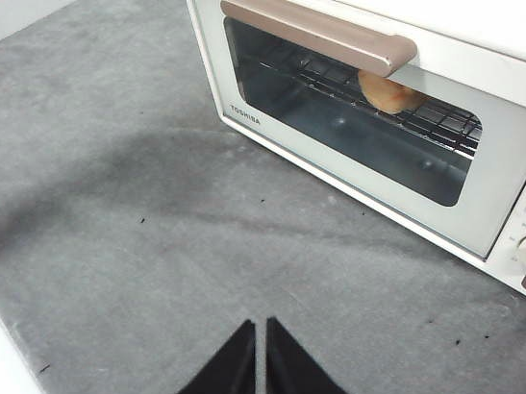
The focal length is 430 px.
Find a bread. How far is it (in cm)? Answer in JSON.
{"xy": [390, 96], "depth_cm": 32.3}
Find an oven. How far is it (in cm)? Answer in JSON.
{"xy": [427, 124], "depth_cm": 40.7}
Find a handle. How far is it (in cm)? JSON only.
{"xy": [369, 50], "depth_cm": 23.9}
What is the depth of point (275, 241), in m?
0.41
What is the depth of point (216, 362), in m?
0.09
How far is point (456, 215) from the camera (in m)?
0.32
